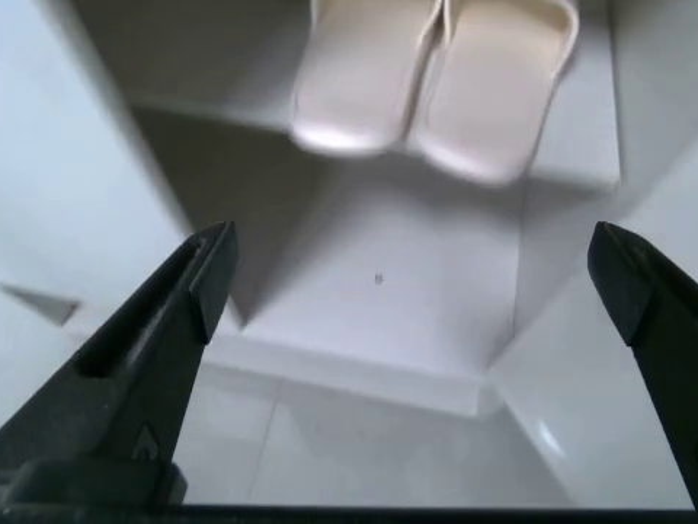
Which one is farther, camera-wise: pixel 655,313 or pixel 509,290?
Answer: Pixel 509,290
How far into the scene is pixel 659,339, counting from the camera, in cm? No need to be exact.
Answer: 9 cm
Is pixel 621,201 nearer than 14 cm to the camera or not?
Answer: No
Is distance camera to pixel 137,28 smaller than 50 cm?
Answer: Yes
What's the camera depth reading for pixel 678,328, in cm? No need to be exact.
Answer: 9 cm
